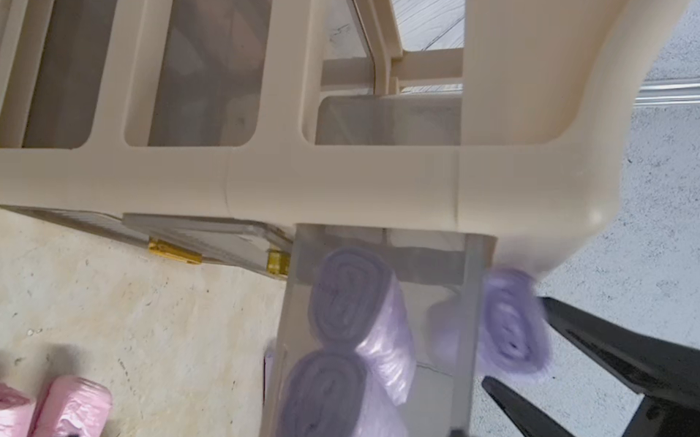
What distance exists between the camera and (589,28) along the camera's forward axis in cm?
15.8

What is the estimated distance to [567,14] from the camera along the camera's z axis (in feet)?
0.53

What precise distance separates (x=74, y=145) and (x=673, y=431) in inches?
10.73

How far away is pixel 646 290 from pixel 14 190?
0.89 m

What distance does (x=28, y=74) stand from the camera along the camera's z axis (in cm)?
20.5

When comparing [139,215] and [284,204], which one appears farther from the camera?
[139,215]

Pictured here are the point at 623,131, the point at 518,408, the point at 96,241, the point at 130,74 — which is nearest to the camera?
the point at 623,131

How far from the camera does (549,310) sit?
0.22 m

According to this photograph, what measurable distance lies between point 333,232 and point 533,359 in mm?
95

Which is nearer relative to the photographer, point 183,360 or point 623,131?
point 623,131

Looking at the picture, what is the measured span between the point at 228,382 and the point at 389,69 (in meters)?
0.33

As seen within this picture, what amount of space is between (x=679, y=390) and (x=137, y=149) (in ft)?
0.72

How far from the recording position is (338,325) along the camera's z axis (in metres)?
0.17

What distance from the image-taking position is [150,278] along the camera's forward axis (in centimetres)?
35.2

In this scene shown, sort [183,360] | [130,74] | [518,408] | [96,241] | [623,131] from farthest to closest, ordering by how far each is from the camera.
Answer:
[183,360] > [96,241] > [518,408] > [130,74] > [623,131]

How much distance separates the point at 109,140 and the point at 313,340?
0.11 metres

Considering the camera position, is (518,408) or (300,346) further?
(518,408)

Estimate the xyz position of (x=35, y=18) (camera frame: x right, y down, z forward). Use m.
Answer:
(-0.154, -0.092, 0.209)

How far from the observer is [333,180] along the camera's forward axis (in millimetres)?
159

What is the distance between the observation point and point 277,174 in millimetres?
164

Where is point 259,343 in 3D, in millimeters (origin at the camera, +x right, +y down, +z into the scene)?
(-108, 134, 573)

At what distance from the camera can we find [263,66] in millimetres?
173

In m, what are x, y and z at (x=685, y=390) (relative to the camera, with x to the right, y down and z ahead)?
(0.118, 0.057, 0.215)
